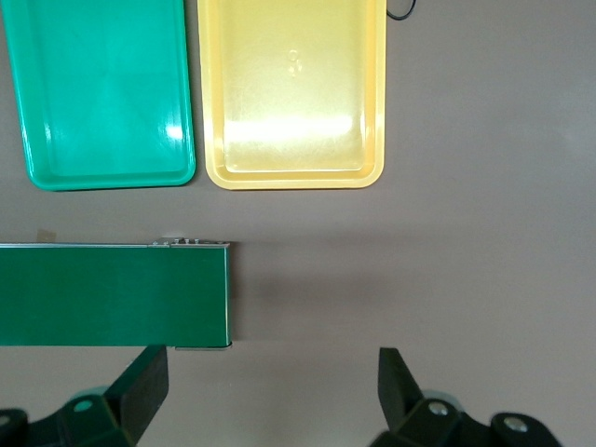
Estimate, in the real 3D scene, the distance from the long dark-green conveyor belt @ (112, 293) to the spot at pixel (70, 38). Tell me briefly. About 15.1 inches, straight-line.
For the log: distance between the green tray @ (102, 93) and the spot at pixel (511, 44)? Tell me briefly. My estimate is 24.5 inches.
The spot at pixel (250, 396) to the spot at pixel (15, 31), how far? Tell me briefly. Just about 26.2 inches.
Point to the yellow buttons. I don't see the yellow buttons anywhere in the frame.
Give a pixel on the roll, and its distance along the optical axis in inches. I can't tell, because I don't see any roll.
